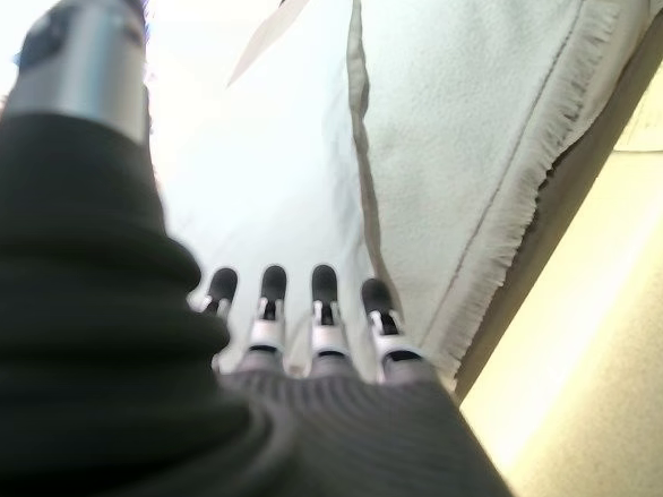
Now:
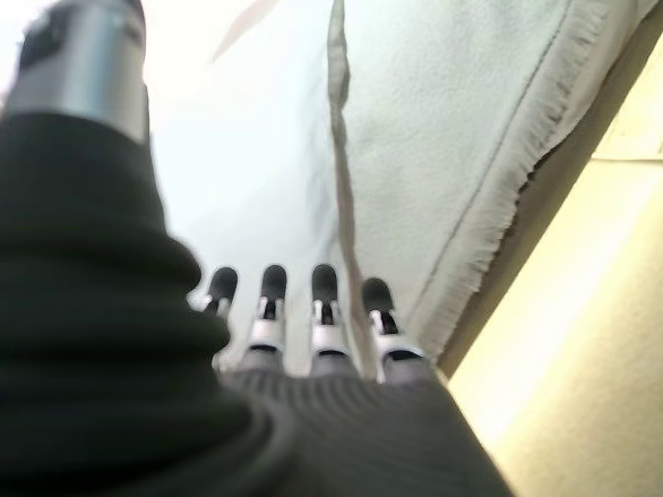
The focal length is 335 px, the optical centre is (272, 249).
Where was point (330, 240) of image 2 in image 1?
[358, 242]
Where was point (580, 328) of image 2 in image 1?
[609, 319]
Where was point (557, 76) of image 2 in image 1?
[571, 76]
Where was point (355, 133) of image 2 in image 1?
[376, 140]
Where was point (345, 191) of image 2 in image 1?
[369, 196]
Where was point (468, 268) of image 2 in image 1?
[492, 264]
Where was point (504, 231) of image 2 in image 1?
[525, 227]
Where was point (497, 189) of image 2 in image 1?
[516, 187]
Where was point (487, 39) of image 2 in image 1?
[501, 44]
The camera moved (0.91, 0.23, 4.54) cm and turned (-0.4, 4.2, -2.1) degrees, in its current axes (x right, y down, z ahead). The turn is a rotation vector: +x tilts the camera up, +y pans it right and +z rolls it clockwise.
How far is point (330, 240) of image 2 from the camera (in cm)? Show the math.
Same point in image 1: (358, 242)
Lens distortion: small
Without the rotation = (358, 242) rotated by (0.4, -4.2, 2.1) degrees = (333, 242)
Parallax in x = 333 − 330 = 3 px, too small to triangulate
Depth ≈ 49.6 cm
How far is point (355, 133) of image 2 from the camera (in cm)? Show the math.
Same point in image 1: (376, 140)
Lens distortion: small
Without the rotation = (376, 140) rotated by (0.4, -4.2, 2.1) degrees = (354, 143)
Parallax in y = 143 − 133 = 10 px
Pixels from centre = 143 − 249 = -106 px
Depth = (focal length × move down − pixels from centre × move ahead) ÷ parallax = (335 × 0.23 − (-106) × 4.54) ÷ 10 = (77.05 − (-481.24)) ÷ 10 = 558.29 ÷ 10 = 55.8 cm
